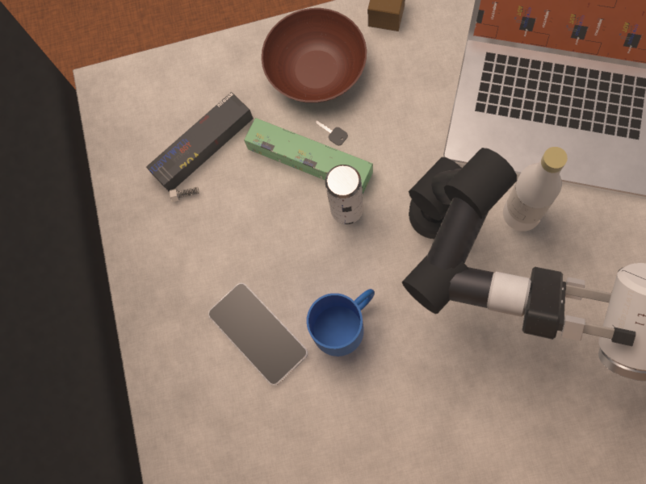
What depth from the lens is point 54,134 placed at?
46.63 inches

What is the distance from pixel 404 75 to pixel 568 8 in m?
0.280

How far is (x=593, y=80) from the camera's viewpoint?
3.920ft

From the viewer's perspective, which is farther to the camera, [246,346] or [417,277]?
[246,346]

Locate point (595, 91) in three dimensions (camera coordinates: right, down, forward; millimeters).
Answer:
(447, -247, 1189)

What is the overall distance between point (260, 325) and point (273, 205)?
201 millimetres

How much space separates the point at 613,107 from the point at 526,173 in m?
0.283

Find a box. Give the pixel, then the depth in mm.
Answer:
(200, 142), 1192 mm

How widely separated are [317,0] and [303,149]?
1324 mm

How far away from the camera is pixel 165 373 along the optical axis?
1129 millimetres

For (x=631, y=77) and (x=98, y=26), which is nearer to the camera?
(x=631, y=77)

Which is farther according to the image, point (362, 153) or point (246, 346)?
point (362, 153)

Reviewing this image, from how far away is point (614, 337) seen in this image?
2.807ft

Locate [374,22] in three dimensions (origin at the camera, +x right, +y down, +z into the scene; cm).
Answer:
(8.8, -37.9, 125.0)

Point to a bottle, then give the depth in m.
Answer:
(535,190), 0.999 m

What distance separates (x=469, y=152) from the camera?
1.178 meters

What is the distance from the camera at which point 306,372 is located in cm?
111.3

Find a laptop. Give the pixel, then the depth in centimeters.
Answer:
(556,89), 119.5 centimeters

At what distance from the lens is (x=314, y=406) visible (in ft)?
3.601

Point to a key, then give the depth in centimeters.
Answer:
[335,135], 121.4 centimeters

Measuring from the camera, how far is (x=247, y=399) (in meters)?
1.108
